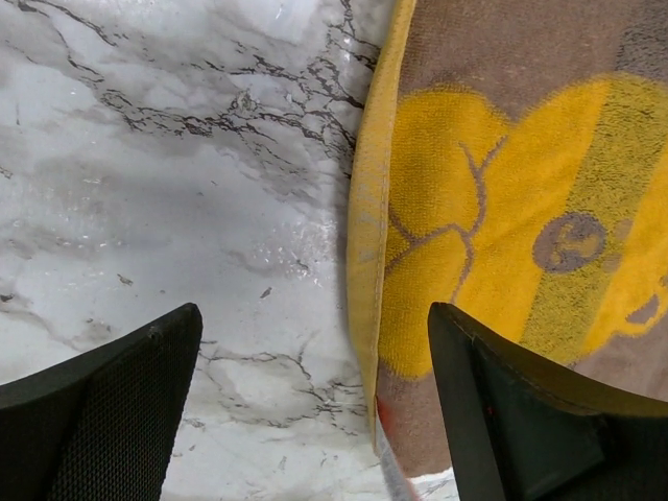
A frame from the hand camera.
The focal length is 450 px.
Input: Tell me the distance between point (597, 206) and point (379, 63). In mm, please.
Output: 139 mm
Input: camera to point (597, 206) distance pls
In mm, please.
Output: Roughly 226 mm.
Input: Is point (606, 152) nearer than 500 mm to the camera or not? Yes or no?
Output: yes
Input: Who's closer to the camera, point (639, 344) or point (78, 277)?
Output: Point (78, 277) is closest.
Input: Along the viewing direction, how far away is point (325, 253), in mm?
Output: That's 194 mm.
Input: Point (639, 344) and point (395, 337): distance, in mm?
Output: Estimated: 176 mm.
Input: point (379, 63) vs point (395, 337), which is further away
Output: Point (395, 337), by depth.
Input: Report the point-to-point distance between point (78, 277) and point (325, 253). In mm, please.
Output: Looks like 96 mm.
